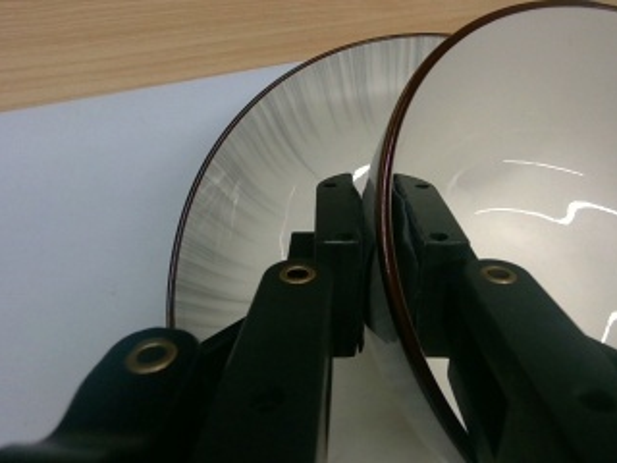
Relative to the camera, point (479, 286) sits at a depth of 7 cm.
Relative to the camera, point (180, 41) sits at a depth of 20 cm.
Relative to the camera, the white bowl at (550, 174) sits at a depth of 16 cm.
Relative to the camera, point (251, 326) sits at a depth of 6 cm.
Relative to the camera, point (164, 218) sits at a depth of 14 cm.
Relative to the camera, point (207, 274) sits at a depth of 11 cm.
